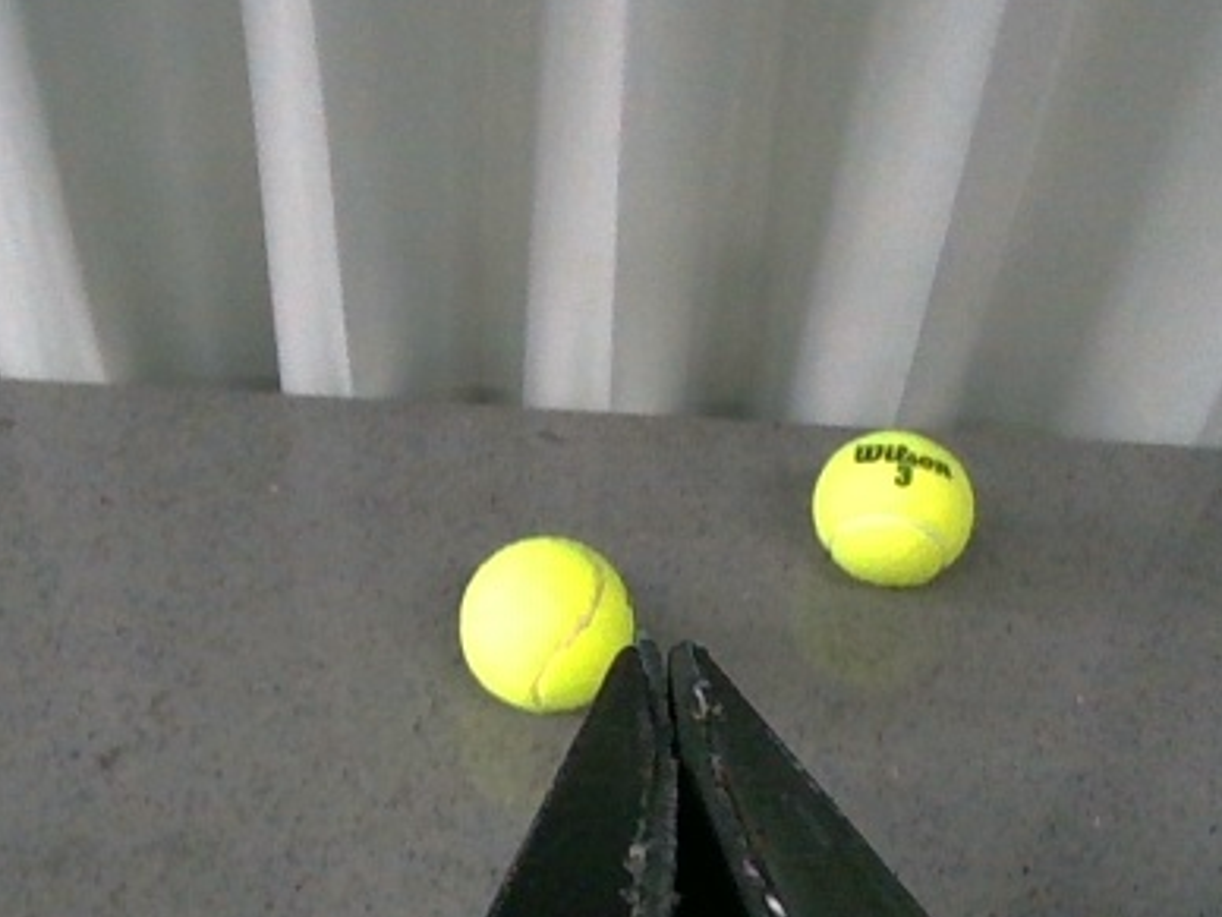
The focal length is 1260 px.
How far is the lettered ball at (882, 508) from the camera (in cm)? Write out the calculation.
True span ≈ 6.8 cm
Edges: (814, 508), (974, 508)
Span in pixels = 974 − 814 = 160 px
Depth = focal length × true span ÷ span in pixels = 1260 × 6.8 ÷ 160 = 53.5 cm
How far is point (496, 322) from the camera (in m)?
0.661
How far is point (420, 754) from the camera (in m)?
0.474
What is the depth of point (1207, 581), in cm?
58.6
